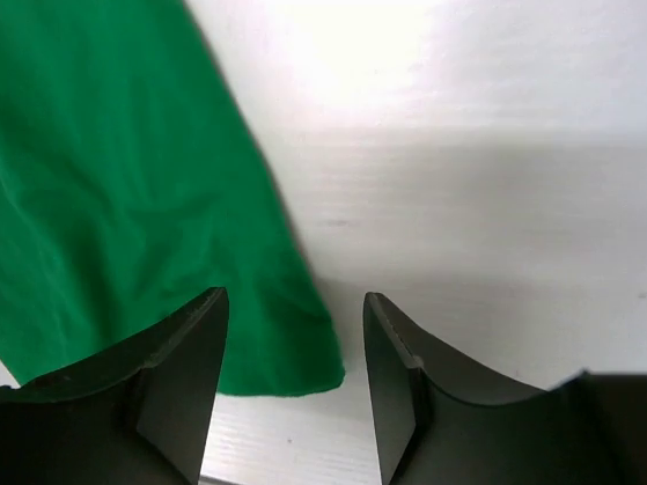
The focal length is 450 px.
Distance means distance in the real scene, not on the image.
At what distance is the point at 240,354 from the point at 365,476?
0.084m

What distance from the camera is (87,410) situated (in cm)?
5.4

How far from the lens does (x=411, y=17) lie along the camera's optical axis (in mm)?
135

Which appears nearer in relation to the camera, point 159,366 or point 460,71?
point 159,366

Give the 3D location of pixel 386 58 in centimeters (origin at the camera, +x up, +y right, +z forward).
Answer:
(5.7, 1.9, 14.2)

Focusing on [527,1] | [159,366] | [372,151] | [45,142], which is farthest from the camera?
[45,142]

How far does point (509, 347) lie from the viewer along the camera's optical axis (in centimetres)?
16.5

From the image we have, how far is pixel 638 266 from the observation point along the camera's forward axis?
0.467 ft

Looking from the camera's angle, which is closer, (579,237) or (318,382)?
(579,237)

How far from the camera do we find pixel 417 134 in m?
0.147

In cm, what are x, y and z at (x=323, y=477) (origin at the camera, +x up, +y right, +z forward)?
(-11.7, 0.0, 22.3)

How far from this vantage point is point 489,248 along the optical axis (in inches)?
6.07

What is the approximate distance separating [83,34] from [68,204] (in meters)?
0.072

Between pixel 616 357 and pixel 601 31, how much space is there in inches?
4.09

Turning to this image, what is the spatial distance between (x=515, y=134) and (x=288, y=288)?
0.098m

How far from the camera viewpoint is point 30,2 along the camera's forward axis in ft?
0.553

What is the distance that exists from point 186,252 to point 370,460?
126 mm

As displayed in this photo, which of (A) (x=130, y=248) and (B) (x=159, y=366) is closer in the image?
(B) (x=159, y=366)

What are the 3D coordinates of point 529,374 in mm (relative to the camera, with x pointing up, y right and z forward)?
(-49, 76, 167)

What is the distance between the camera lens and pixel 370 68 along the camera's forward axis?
14.4 centimetres

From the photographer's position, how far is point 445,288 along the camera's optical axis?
0.540 feet

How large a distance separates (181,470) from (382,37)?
0.130 m

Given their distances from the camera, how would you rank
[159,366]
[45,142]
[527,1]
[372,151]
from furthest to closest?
[45,142], [372,151], [527,1], [159,366]
